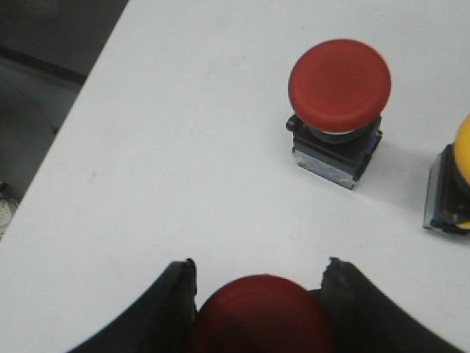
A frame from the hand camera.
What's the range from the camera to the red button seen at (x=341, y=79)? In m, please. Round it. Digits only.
0.16
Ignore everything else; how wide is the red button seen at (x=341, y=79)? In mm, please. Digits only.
38
